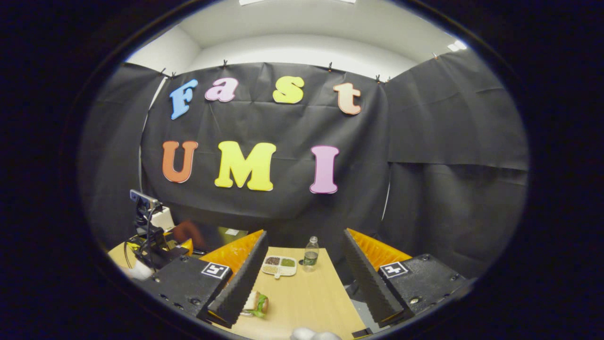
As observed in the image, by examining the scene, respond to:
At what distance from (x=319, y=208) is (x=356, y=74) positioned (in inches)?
43.84

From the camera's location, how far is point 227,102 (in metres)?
0.755

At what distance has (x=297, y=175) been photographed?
31.99 inches

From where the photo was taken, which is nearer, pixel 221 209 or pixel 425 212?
pixel 425 212

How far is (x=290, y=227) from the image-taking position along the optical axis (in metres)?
0.807

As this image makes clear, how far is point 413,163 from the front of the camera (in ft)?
2.156

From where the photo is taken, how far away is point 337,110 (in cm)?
83.2

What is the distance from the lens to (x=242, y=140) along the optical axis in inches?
31.07

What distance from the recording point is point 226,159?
30.54 inches

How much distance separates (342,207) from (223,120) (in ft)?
2.998

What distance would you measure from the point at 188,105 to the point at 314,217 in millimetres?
1173

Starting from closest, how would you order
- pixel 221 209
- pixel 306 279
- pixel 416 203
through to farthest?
pixel 306 279 → pixel 416 203 → pixel 221 209

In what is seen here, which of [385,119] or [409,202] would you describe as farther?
[385,119]

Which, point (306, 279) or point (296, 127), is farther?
point (296, 127)

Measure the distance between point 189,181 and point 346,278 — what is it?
1.236m

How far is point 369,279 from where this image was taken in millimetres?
64

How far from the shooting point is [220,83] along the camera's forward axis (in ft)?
2.398

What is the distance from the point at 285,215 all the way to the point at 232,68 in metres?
1.192

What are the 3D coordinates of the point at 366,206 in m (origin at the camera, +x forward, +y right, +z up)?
(0.844, 0.389, -0.231)

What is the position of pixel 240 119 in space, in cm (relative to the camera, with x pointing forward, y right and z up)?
(78.0, -36.6, 35.6)

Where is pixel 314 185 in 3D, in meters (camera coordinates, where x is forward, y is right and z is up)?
(0.816, 0.061, -0.074)

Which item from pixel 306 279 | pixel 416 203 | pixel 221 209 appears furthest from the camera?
pixel 221 209

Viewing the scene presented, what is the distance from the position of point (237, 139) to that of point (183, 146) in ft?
1.257
